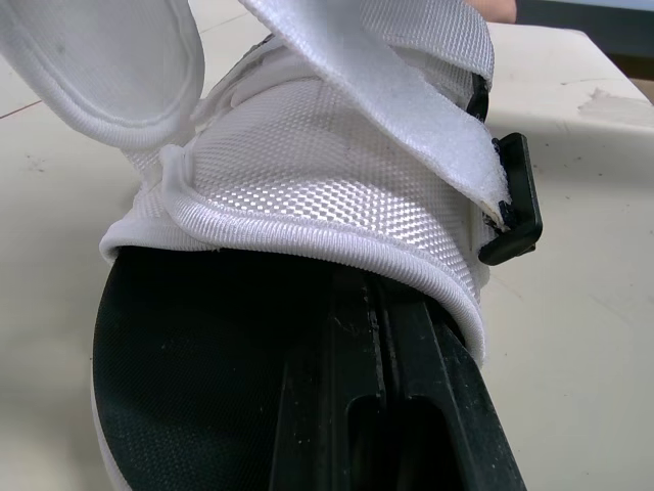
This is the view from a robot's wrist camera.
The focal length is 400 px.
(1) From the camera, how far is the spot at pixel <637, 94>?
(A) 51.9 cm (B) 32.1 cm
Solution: B
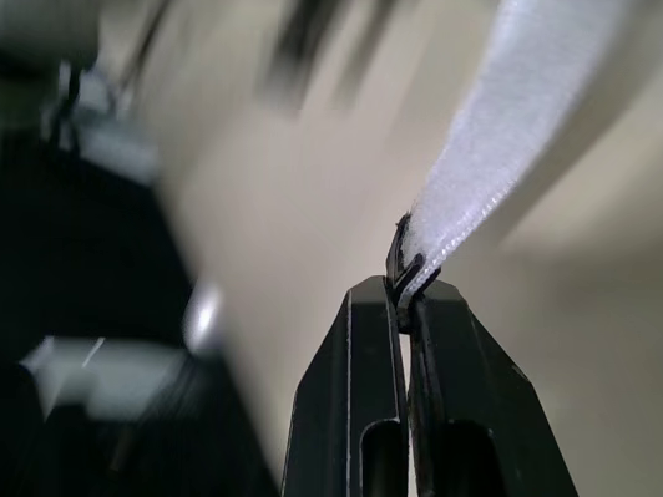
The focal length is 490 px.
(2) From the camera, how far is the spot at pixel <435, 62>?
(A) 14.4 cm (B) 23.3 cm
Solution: A
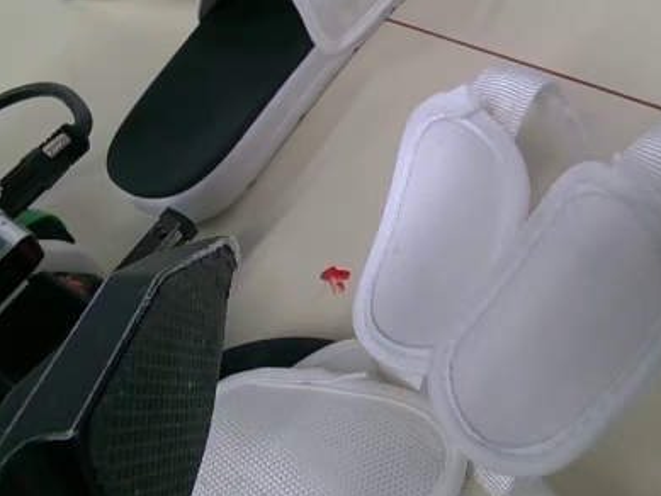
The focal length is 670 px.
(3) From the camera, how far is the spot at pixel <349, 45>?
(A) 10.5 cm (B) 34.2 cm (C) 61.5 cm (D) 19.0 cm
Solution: B
